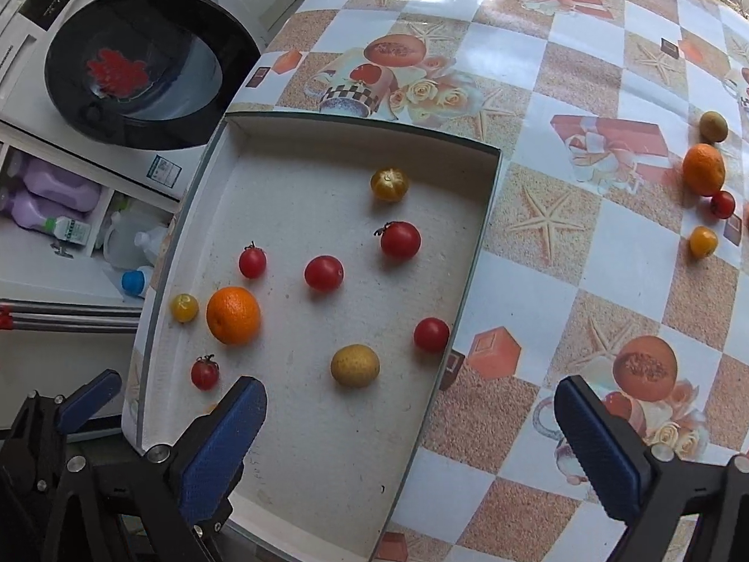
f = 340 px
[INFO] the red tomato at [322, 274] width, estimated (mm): 23
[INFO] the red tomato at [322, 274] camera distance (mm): 196
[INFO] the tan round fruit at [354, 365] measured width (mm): 27
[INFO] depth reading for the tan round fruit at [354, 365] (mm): 179
